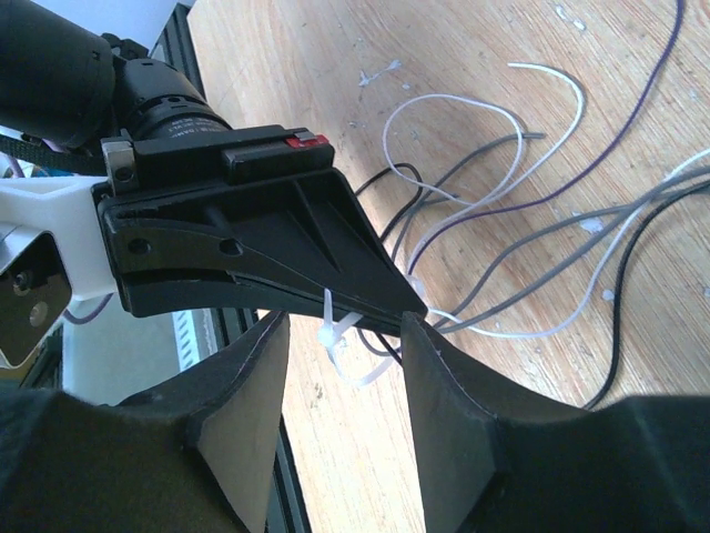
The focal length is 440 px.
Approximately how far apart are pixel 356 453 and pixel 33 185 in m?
0.224

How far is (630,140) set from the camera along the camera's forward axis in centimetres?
19.9

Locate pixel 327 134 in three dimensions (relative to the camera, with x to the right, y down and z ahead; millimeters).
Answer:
(-24, -109, 353)

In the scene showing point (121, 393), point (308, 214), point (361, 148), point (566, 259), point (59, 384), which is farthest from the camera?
point (59, 384)

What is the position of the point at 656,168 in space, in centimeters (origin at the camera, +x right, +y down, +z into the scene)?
(13.2, -4.5, 19.0)

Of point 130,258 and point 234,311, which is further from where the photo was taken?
point 234,311

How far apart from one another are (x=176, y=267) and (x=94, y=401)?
0.571 m

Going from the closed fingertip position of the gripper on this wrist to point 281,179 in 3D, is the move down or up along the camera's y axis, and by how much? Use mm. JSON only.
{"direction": "up", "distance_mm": 55}

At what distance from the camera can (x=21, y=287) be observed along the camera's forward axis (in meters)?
0.161

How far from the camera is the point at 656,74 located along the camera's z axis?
19.6 centimetres

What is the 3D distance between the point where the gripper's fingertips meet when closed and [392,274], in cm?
4.4

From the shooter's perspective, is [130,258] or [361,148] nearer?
[130,258]

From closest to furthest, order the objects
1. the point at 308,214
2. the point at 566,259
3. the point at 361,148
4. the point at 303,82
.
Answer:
the point at 308,214 < the point at 566,259 < the point at 361,148 < the point at 303,82

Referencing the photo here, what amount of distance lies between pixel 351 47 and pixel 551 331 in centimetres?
27.3

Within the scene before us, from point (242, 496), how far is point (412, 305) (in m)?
0.103

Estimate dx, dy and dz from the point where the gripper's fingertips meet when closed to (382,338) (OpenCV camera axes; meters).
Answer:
(0.021, 0.024, 0.118)

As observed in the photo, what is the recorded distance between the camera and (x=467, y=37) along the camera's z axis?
0.895 feet

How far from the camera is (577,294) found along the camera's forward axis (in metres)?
0.204

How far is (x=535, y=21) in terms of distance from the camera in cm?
24.2

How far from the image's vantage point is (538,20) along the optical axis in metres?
0.241

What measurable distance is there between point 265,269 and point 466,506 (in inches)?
4.78

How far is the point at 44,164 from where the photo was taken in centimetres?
24.2

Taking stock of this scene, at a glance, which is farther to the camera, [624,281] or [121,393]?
[121,393]

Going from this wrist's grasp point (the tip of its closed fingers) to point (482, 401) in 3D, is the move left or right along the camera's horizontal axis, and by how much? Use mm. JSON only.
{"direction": "right", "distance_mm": 27}

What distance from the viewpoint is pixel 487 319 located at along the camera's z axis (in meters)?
0.232

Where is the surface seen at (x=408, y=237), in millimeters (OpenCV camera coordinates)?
(33, -20, 278)

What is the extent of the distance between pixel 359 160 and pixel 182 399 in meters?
0.270
